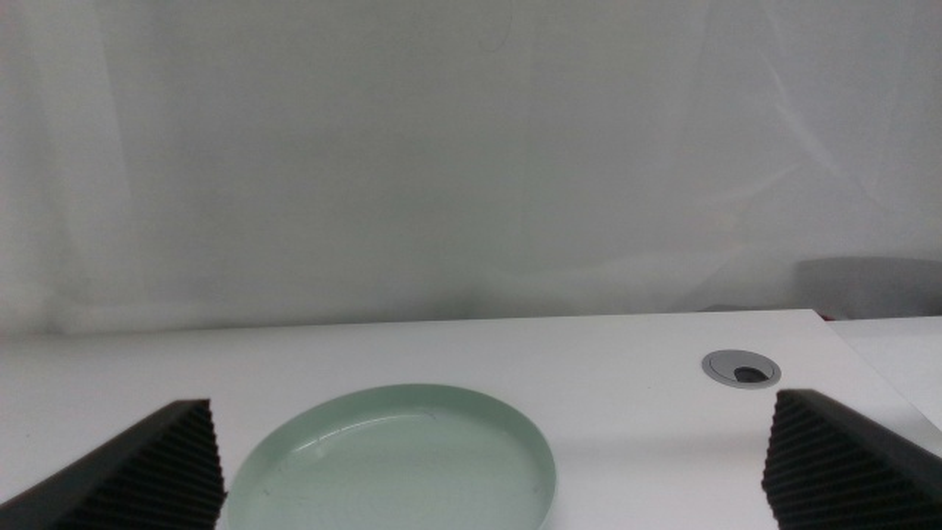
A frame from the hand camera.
How much lateral travel brings the tool tip in line with the pale green round plastic bowl at pixel <417, 457> in centimeters? From here, 4.2 centimeters left.
Checking: how far is the pale green round plastic bowl at pixel <417, 457> from my camera right now in centimeters? That's 42.6 centimeters.
